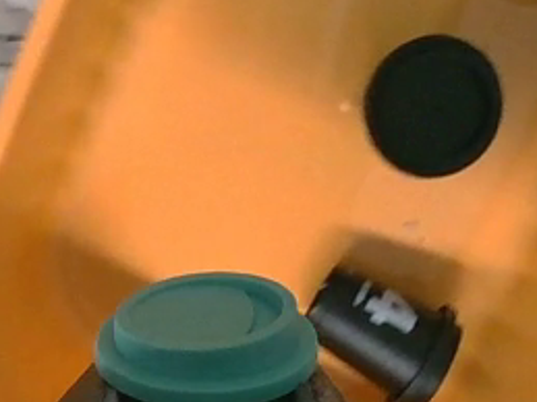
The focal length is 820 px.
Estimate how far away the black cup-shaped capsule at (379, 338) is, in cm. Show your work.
Physical span ≈ 4.3 cm
Endpoints: (312, 309), (448, 369)
Apparent span = √((448 − 312)² + (369 − 309)²) = 149 px
Distance = focal length × physical span / apparent span = 820 × 4.3 / 149 = 23.7 cm
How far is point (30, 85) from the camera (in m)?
0.19
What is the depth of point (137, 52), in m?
0.25
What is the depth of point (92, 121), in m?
0.25
